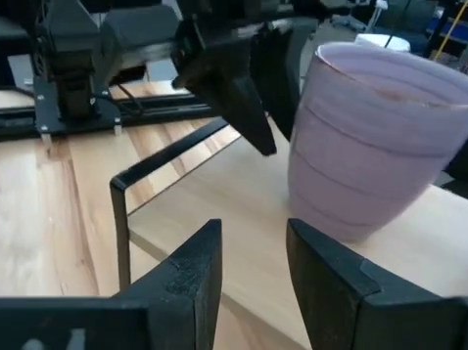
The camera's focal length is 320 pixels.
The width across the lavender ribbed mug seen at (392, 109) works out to 7.6 centimeters.
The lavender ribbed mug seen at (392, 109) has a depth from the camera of 13.3 centimeters.
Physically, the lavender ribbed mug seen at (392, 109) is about 11.5 centimeters in length.
